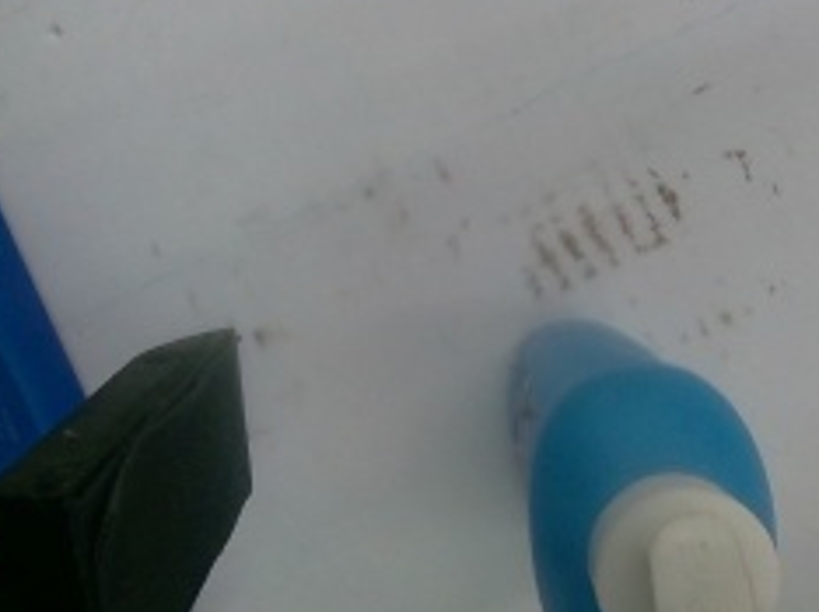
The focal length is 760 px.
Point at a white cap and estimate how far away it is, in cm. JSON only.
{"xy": [684, 564], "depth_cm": 12.5}
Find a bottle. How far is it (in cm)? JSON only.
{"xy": [649, 484], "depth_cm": 14.0}
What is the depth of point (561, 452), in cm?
16.2
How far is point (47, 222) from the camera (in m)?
0.322
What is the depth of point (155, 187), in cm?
32.1
